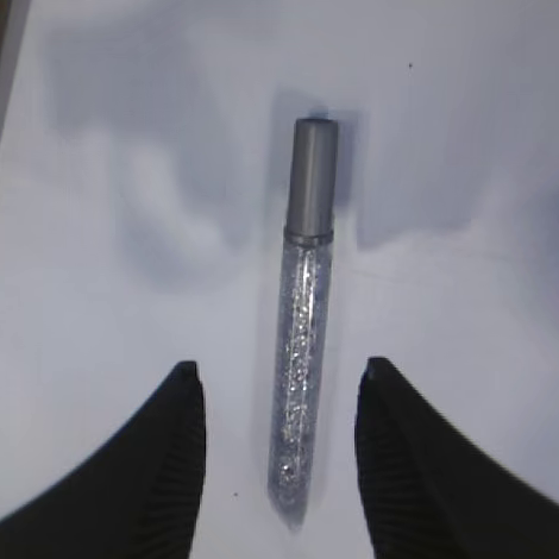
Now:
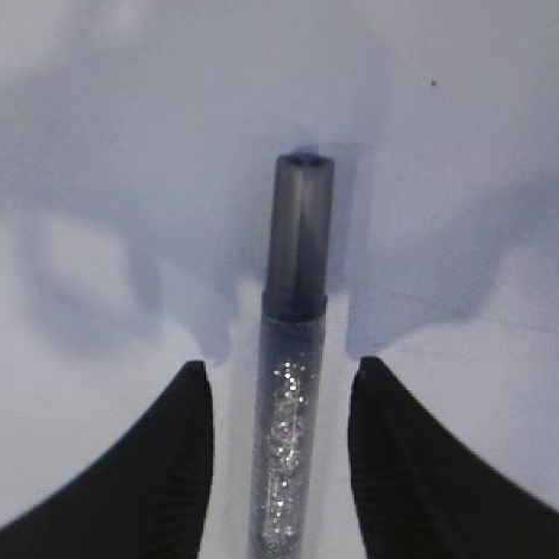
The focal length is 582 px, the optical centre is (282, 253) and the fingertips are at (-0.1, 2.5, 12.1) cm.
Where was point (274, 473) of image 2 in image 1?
[291, 376]
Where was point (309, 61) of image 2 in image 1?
[321, 45]
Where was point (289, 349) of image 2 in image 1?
[304, 269]
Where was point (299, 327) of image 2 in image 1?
[311, 253]
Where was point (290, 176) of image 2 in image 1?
[306, 131]
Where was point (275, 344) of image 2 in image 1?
[293, 266]
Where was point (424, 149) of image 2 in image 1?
[406, 115]
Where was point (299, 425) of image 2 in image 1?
[312, 334]
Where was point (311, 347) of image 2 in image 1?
[321, 268]
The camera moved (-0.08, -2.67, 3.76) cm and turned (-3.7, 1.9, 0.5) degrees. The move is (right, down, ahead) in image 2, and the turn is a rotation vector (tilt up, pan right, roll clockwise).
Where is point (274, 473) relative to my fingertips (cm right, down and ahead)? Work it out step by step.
Same point in image 1: (291, 376)
Lens distortion: small
With the camera's turn undone = (291, 376) rotated by (3.7, -1.9, -0.5) degrees = (273, 337)
Disparity in y = 337 − 473 = -136 px
Pixels from centre = 337 − 253 = 84 px
Depth = (focal length × move down − pixels from centre × move ahead) ÷ disparity = (582 × (-2.67) − 84 × 3.76) ÷ (-136) = (-1553.94 − 315.84) ÷ (-136) = -1869.78 ÷ (-136) = 13.7 cm
Right of the camera = (x − centre x) × depth ÷ focal length = (274 − 282) × 13.7 ÷ 582 = -0.2 cm
Down from the camera = (y − centre y) × depth ÷ focal length = (473 − 253) × 13.7 ÷ 582 = 5.2 cm
Offset = (right, down, depth) − fingertips = (-0.2, 5.2, 13.7) − (-0.1, 2.5, 12.1) = (-0.1, 2.7, 1.6) cm
Would closing now pinch that exact spot? no
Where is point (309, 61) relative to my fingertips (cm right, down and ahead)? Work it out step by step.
Same point in image 1: (321, 45)
Lens distortion: small
With the camera's turn undone = (321, 45) rotated by (3.7, -1.9, -0.5) degrees = (300, 2)
Disparity in y = 2 − 61 = -59 px
Pixels from centre = 2 − 253 = -251 px
Depth = (focal length × move down − pixels from centre × move ahead) ÷ disparity = (582 × (-2.67) − (-251) × 3.76) ÷ (-59) = (-1553.94 − (-943.76)) ÷ (-59) = -610.18 ÷ (-59) = 10.3 cm
Right of the camera = (x − centre x) × depth ÷ focal length = (309 − 282) × 10.3 ÷ 582 = 0.5 cm
Down from the camera = (y − centre y) × depth ÷ focal length = (61 − 253) × 10.3 ÷ 582 = -3.4 cm
Offset = (right, down, depth) − fingertips = (0.5, -3.4, 10.3) − (-0.1, 2.5, 12.1) = (0.6, -5.9, -1.8) cm
Would closing now pinch that exact spot? no
